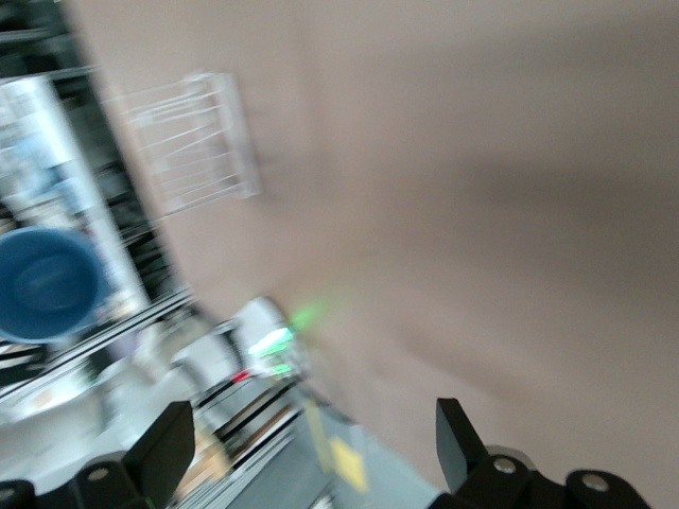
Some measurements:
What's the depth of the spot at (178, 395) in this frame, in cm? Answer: It's about 88.3 cm away.
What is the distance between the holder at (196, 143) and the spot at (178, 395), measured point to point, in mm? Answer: roughly 553 mm
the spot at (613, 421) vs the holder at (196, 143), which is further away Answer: The holder at (196, 143) is deeper.
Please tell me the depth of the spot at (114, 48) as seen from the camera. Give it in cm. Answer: Approximately 103.6 cm.
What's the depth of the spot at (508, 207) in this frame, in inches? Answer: Looks like 17.4 in.
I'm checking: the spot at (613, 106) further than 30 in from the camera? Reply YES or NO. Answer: NO
